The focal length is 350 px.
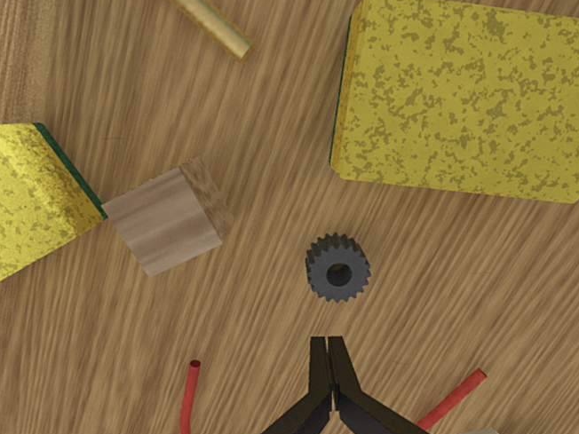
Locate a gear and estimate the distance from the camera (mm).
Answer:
(341, 277), 187 mm

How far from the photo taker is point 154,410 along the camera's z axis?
0.736 ft

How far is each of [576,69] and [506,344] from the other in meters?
0.160

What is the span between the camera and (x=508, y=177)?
5.85 inches

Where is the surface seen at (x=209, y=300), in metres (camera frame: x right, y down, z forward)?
(-0.047, 0.049, 0.201)

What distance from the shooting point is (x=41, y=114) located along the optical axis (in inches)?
6.66

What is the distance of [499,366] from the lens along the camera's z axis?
0.719 feet

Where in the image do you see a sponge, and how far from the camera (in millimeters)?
[471,98], 139 millimeters

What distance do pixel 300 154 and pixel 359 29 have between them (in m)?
0.064

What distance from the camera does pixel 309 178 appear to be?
0.181 meters

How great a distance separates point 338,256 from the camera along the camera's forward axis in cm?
17.4

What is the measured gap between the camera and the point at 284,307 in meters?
0.204

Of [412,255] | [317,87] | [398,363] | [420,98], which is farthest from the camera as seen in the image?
[398,363]

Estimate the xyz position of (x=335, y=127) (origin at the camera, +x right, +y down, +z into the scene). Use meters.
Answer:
(0.022, -0.044, 0.168)

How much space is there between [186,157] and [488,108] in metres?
0.139

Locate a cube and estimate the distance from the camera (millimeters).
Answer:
(171, 217), 147 millimeters

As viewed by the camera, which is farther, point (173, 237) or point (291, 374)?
point (291, 374)

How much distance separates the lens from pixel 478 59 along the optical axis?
0.134 m

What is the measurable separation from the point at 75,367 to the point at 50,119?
0.148m
